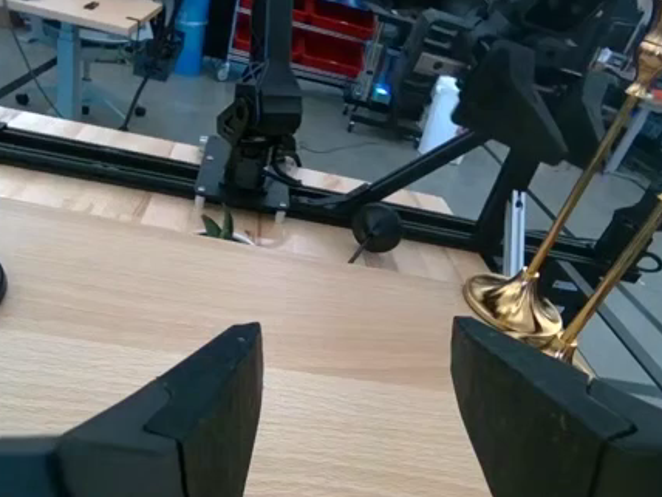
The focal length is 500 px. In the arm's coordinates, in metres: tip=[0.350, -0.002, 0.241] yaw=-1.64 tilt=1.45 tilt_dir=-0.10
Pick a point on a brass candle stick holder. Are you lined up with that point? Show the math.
Brass candle stick holder: at (505, 299)
Where the gripper would land if lowered straight down: below the image
Gap right in the image ≈ 0.135 m
Gap up in the image ≈ 0.189 m
Image right, in the arm's axes = (cos(yaw), sin(yaw)) = (cos(-1.64), sin(-1.64)) = (-0.069, -0.998)
Image up, in the arm's axes = (-sin(yaw), cos(yaw)) = (0.998, -0.069)
Move = gap right × image right + gap up × image up = 0.135 × (-0.069, -0.998) + 0.189 × (0.998, -0.069) = (0.179, -0.148) m
New position = tip + move = (0.350, -0.002) + (0.179, -0.148) = (0.529, -0.150) m
Length of the move = √(0.179² + (-0.148)²) = 0.232 m
Lined up (within 0.02 m)? 0.232 ≥ 0.02, so no
